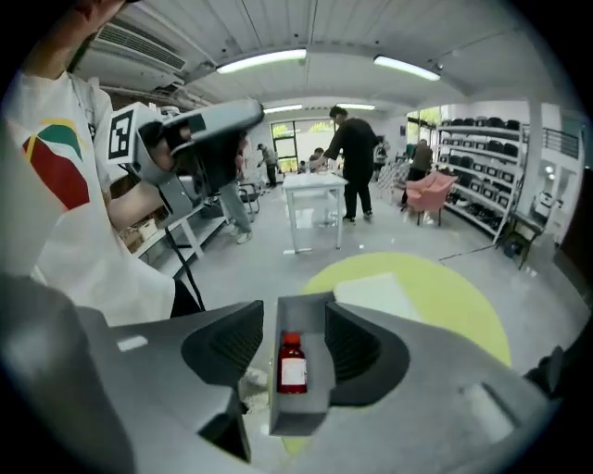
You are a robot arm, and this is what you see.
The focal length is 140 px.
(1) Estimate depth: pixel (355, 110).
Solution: Estimated at 370.8cm.
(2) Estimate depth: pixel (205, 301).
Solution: Estimated at 114.7cm.
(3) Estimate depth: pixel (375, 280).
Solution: Estimated at 24.5cm.
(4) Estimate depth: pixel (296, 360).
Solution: Estimated at 18.2cm.
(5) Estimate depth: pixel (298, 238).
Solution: Estimated at 189.8cm.
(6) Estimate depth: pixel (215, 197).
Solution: Estimated at 212.9cm.
